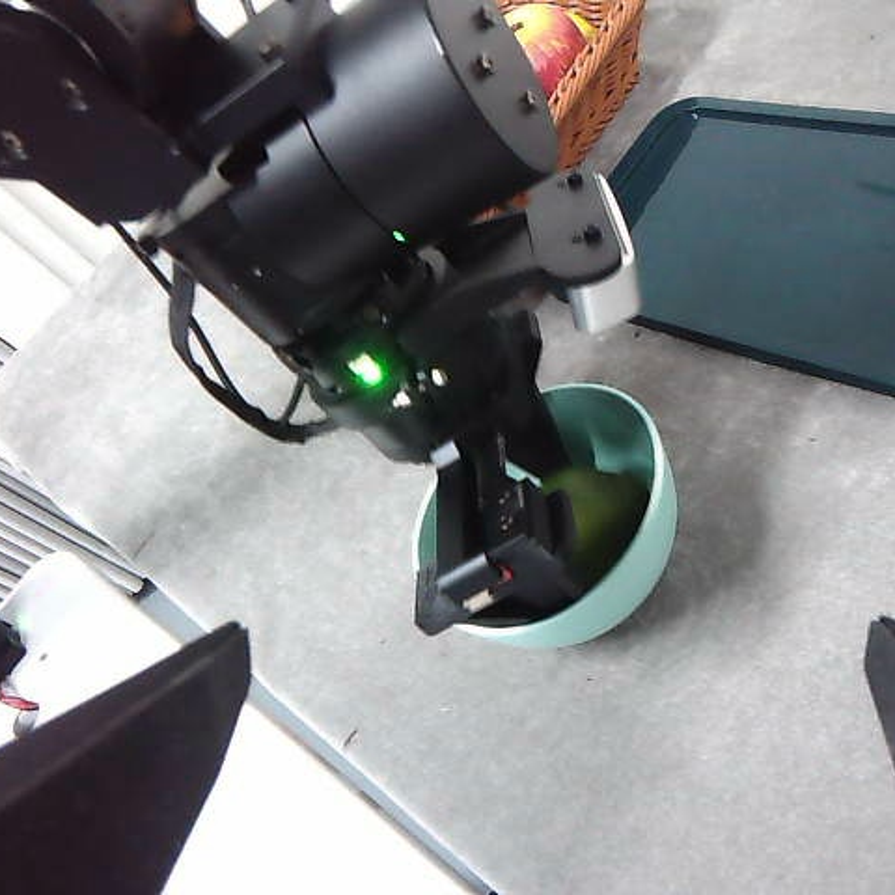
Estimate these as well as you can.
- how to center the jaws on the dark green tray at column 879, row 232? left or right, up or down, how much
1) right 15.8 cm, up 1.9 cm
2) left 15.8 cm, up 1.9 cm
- 1) right 15.8 cm, up 1.9 cm
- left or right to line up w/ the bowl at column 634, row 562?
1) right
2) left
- 1) right
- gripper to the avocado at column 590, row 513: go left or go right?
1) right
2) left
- 1) right
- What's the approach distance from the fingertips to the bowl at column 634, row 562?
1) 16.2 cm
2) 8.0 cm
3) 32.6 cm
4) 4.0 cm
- 1) 16.2 cm
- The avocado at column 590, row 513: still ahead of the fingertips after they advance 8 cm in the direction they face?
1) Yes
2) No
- 1) Yes
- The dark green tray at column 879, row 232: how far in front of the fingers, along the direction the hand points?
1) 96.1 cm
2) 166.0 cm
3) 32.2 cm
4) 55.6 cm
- 3) 32.2 cm
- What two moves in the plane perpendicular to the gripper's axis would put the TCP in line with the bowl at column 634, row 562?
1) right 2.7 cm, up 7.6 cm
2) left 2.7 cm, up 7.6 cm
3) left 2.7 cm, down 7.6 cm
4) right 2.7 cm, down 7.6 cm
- 4) right 2.7 cm, down 7.6 cm
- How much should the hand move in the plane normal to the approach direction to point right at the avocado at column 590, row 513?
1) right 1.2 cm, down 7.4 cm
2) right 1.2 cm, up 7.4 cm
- 1) right 1.2 cm, down 7.4 cm
